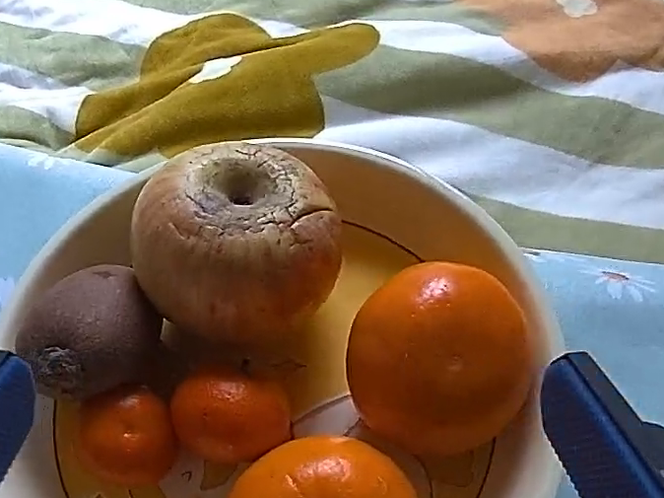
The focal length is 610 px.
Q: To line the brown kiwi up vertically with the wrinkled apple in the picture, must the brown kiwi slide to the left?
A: no
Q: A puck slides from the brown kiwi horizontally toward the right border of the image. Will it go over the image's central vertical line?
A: yes
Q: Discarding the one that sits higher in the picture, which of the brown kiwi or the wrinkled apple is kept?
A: the brown kiwi
